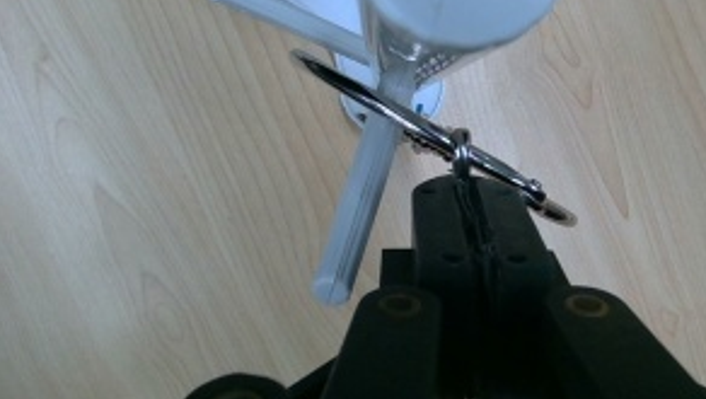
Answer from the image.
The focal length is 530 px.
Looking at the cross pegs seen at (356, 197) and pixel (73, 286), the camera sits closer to the cross pegs seen at (356, 197).
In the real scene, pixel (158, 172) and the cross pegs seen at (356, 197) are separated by 24.5 centimeters, point to point.
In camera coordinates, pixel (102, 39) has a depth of 30.1 centimeters.
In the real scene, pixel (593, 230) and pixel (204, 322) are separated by 23.9 centimeters, point to point.
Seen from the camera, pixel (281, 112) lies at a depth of 30.2 centimeters.
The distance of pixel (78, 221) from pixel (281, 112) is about 13.1 centimeters.
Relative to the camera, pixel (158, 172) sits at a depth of 31.1 centimeters.
